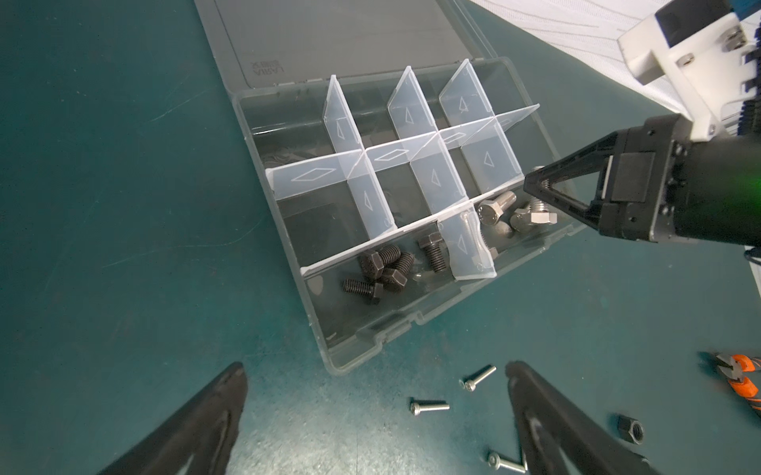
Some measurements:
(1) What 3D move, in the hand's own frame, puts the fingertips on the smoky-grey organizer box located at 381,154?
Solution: It's 7 mm right, 41 mm up and 168 mm forward in the gripper's frame.
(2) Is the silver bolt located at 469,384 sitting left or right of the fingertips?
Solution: Hmm, right.
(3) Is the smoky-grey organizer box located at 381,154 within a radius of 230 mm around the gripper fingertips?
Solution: yes
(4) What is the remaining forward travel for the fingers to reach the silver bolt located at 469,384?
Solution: Still 91 mm.
